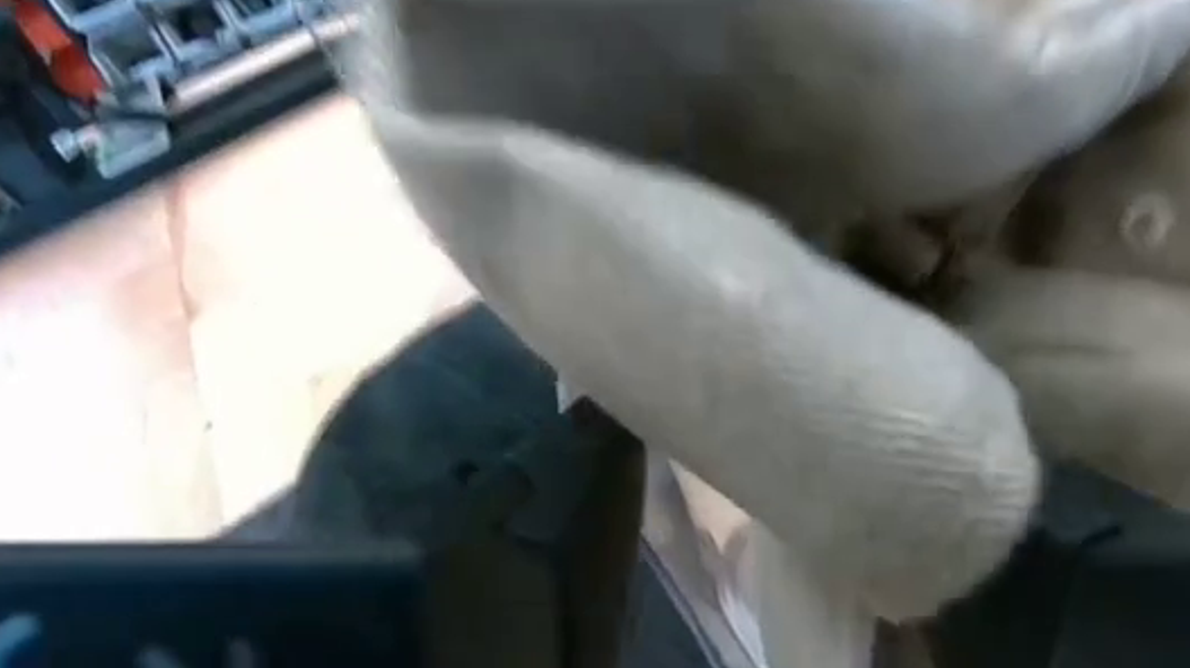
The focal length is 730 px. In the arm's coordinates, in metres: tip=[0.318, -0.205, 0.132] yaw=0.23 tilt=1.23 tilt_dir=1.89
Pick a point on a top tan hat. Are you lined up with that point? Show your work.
Top tan hat: pixel (750, 310)
Going straight down, the gripper lands: below the image
Offset right in the image ~ 0.005 m
Offset up in the image ~ -0.024 m, after correcting for the viewing angle (in raw pixels, the point is above the landing spot)
Image right, in the arm's axes = (cos(yaw), sin(yaw)) = (cos(0.23), sin(0.23)) = (0.974, 0.228)
Image up, in the arm's axes = (-sin(yaw), cos(yaw)) = (-0.228, 0.974)
Move = offset right * image right + offset up * image up = 0.005 * (0.974, 0.228) + (-0.024) * (-0.228, 0.974) = (0.010, -0.022) m
New position = tip + move = (0.318, -0.205) + (0.010, -0.022) = (0.328, -0.227) m
Distance to move = sqrt(0.010**2 + (-0.022)**2) = 0.024 m
Lined up (within 0.02 m)? 0.024 >= 0.02, so no
